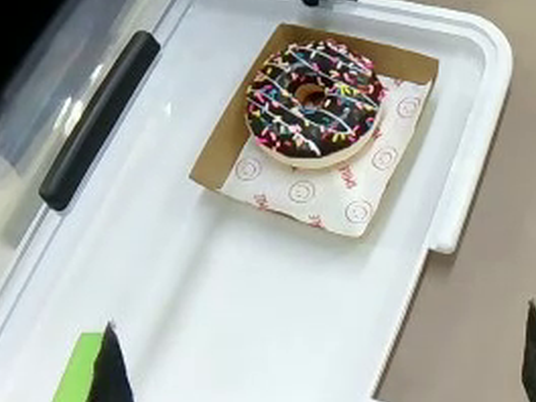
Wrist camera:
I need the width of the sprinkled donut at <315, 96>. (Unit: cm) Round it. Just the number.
9
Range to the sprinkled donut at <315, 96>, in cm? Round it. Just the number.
50
